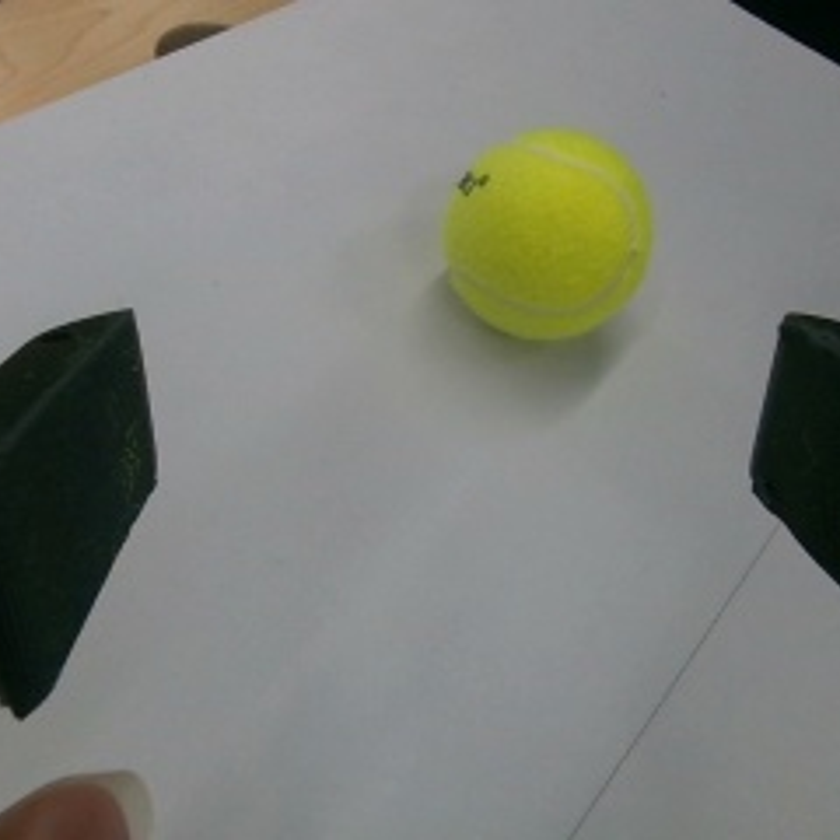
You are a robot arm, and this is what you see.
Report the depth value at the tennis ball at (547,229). The tennis ball at (547,229) sits about 21.9 cm away.
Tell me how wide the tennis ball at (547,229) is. Somewhere near 6.3 cm.
